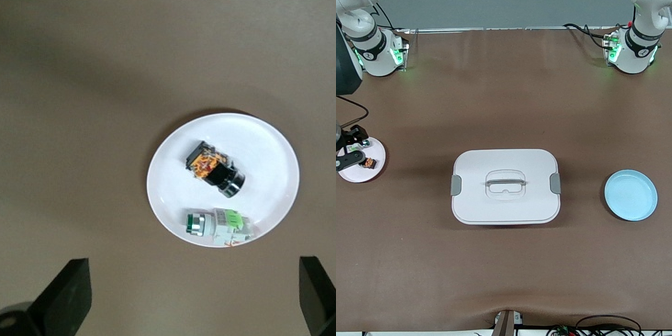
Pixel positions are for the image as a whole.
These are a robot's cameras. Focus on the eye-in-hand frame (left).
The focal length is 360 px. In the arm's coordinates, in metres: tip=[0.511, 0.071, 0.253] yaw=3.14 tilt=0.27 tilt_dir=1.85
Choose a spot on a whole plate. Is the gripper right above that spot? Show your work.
Whole plate: pixel (272, 161)
Spot straight below the gripper: (188, 104)
Error right in the image ~ 0.098 m
Error up in the image ~ -0.074 m
Image right, in the arm's axes = (cos(yaw), sin(yaw)) = (cos(3.14), sin(3.14)) = (-1.000, 0.002)
Image up, in the arm's axes = (-sin(yaw), cos(yaw)) = (-0.002, -1.000)
Move = error right * image right + error up * image up = 0.098 * (-1.000, 0.002) + (-0.074) * (-0.002, -1.000) = (-0.098, 0.074) m
New position = tip + move = (0.511, 0.071) + (-0.098, 0.074) = (0.413, 0.145) m
Length of the move = sqrt((-0.098)**2 + 0.074**2) = 0.123 m
Lined up (within 0.02 m)? 0.123 >= 0.02, so no
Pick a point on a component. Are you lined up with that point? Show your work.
Component: pixel (218, 225)
Spot straight below the gripper: (188, 104)
Error right in the image ~ 0.029 m
Error up in the image ~ -0.142 m
Image right, in the arm's axes = (cos(yaw), sin(yaw)) = (cos(3.14), sin(3.14)) = (-1.000, 0.002)
Image up, in the arm's axes = (-sin(yaw), cos(yaw)) = (-0.002, -1.000)
Move = error right * image right + error up * image up = 0.029 * (-1.000, 0.002) + (-0.142) * (-0.002, -1.000) = (-0.029, 0.142) m
New position = tip + move = (0.511, 0.071) + (-0.029, 0.142) = (0.482, 0.213) m
Length of the move = sqrt((-0.029)**2 + 0.142**2) = 0.145 m
Lined up (within 0.02 m)? 0.145 >= 0.02, so no
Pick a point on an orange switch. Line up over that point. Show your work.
Orange switch: pixel (215, 168)
Spot straight below the gripper: (188, 104)
Error right in the image ~ 0.027 m
Error up in the image ~ -0.067 m
Image right, in the arm's axes = (cos(yaw), sin(yaw)) = (cos(3.14), sin(3.14)) = (-1.000, 0.002)
Image up, in the arm's axes = (-sin(yaw), cos(yaw)) = (-0.002, -1.000)
Move = error right * image right + error up * image up = 0.027 * (-1.000, 0.002) + (-0.067) * (-0.002, -1.000) = (-0.027, 0.067) m
New position = tip + move = (0.511, 0.071) + (-0.027, 0.067) = (0.484, 0.138) m
Length of the move = sqrt((-0.027)**2 + 0.067**2) = 0.072 m
Already lined up (within 0.02 m)? 0.072 >= 0.02, so no
